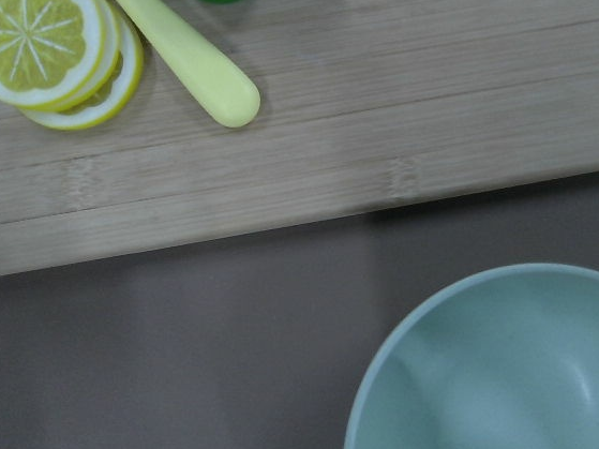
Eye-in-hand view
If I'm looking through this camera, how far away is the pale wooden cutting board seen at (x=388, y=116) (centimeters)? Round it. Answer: ~21 centimeters
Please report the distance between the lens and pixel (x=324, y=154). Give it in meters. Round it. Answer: ~0.21 meters
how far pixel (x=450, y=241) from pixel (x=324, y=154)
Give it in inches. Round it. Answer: ~3 inches
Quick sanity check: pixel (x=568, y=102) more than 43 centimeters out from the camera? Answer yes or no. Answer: no
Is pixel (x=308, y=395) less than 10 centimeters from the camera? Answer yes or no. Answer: no
